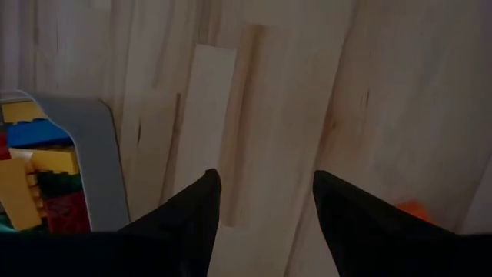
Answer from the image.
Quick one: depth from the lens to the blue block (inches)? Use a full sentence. From the lens, the blue block is about 8.6 inches away.
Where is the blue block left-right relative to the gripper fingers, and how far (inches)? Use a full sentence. Measured sideways from the fingers, the position of the blue block is 7.8 inches left.
